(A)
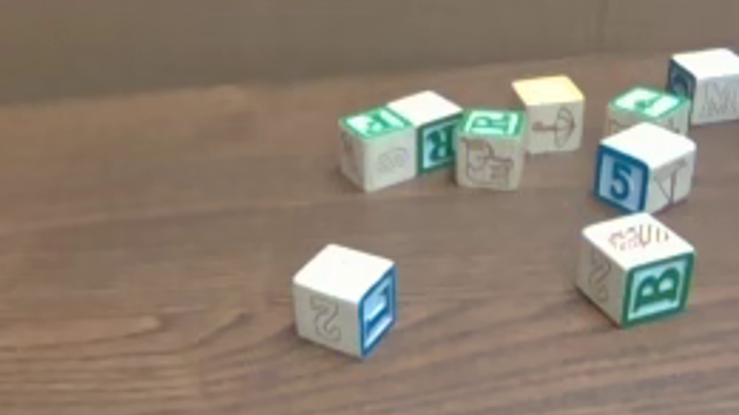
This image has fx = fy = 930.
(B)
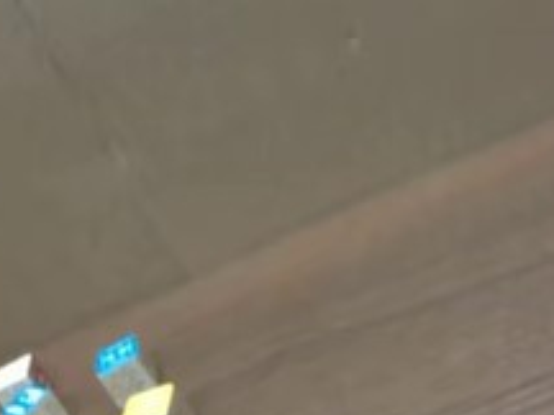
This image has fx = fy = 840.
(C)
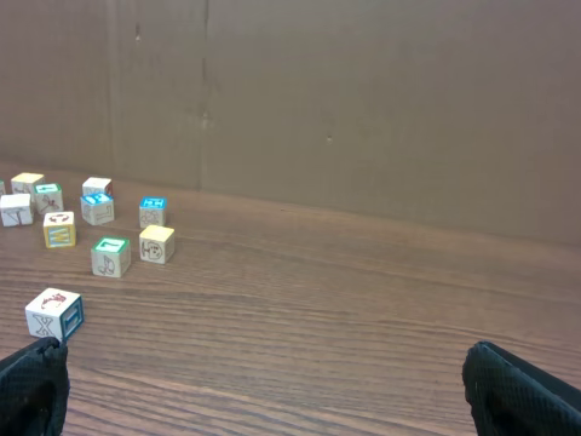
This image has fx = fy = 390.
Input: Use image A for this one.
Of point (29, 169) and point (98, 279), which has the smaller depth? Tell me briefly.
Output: point (98, 279)
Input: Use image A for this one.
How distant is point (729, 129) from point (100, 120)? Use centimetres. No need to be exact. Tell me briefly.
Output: Close to 37cm.
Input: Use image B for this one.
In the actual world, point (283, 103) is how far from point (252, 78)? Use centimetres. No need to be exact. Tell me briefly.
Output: approx 3cm
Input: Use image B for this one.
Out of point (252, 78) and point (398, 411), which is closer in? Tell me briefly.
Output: Looks like point (398, 411).
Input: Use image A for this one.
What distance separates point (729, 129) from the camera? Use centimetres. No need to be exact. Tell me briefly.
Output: It's 53cm away.
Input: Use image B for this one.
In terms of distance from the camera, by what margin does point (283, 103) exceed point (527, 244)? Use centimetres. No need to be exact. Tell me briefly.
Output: Around 12cm deeper.
